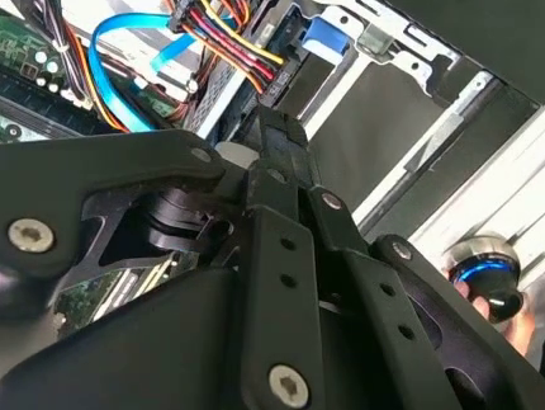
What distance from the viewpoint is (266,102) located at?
20.3 cm

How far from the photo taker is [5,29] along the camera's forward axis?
0.322m

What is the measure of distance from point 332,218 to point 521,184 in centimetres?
38.0

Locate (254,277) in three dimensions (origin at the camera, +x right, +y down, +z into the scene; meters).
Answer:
(-0.003, 0.011, 0.079)

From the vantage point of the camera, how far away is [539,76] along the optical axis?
19.2 cm

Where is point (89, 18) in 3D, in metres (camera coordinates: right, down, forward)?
(-0.128, -0.130, 0.335)

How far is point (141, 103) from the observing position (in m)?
0.307

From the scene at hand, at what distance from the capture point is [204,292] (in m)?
0.081

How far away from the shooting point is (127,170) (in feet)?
0.300

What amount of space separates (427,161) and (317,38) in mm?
71

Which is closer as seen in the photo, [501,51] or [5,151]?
[5,151]

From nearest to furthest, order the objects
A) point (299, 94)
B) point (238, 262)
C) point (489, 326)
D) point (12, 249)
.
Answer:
point (12, 249) < point (238, 262) < point (489, 326) < point (299, 94)

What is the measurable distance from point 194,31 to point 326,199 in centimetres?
10.9

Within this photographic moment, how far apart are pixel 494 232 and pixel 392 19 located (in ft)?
1.136

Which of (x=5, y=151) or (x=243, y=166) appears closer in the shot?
(x=5, y=151)

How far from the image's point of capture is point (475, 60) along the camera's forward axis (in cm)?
18.7

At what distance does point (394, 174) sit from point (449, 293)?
0.116 m

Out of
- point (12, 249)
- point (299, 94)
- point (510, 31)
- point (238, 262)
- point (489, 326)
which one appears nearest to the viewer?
point (12, 249)

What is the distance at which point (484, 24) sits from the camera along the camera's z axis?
18.0cm

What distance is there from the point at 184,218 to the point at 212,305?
3.3 centimetres

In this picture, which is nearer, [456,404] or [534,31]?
[456,404]

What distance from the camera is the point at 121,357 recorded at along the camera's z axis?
0.064 m

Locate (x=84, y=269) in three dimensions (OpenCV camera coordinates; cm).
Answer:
(-3.5, 1.2, 9.3)
